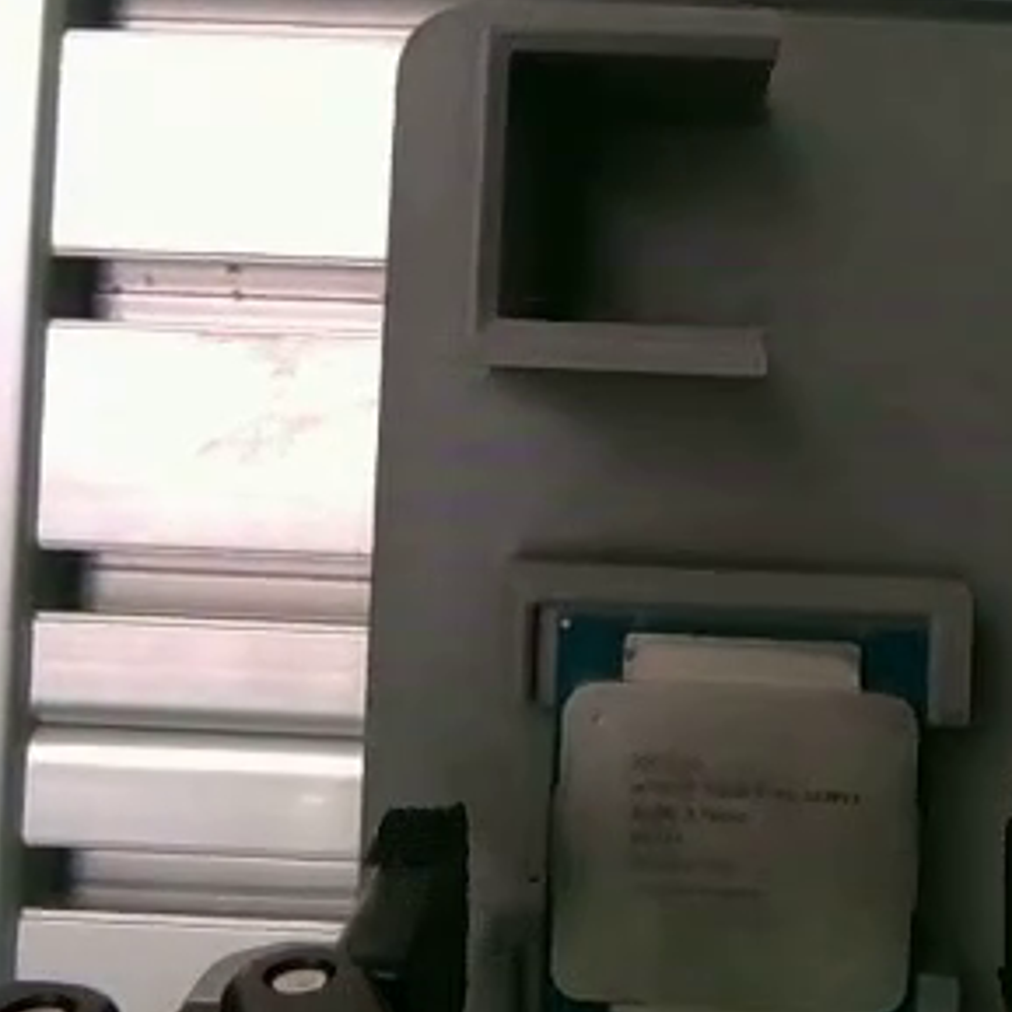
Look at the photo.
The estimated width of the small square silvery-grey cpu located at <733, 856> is 0.04 m.
